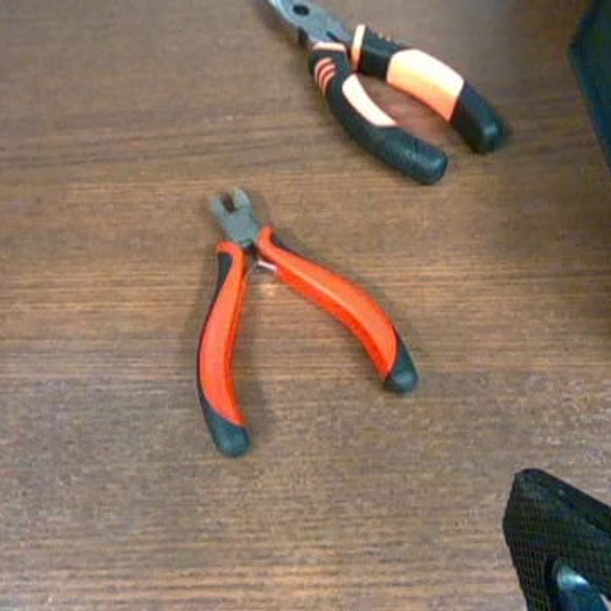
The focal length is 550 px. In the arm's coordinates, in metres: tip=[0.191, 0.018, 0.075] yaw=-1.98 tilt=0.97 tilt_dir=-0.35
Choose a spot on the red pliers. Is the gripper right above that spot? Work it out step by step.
Red pliers: pixel (319, 285)
Spot straight below the gripper: (269, 552)
Gap right in the picture ≈ 0.020 m
Gap up in the picture ≈ 0.089 m
Picture right, in the arm's axes = (cos(yaw), sin(yaw)) = (cos(-1.98), sin(-1.98)) = (-0.398, -0.917)
Picture up, in the arm's axes = (-sin(yaw), cos(yaw)) = (0.917, -0.398)
Move = gap right × picture right + gap up × picture up = 0.020 × (-0.398, -0.917) + 0.089 × (0.917, -0.398) = (0.074, -0.054) m
New position = tip + move = (0.191, 0.018) + (0.074, -0.054) = (0.265, -0.036) m
Length of the move = √(0.074² + (-0.054)²) = 0.092 m
Lined up (within 0.02 m)? 0.092 ≥ 0.02, so no
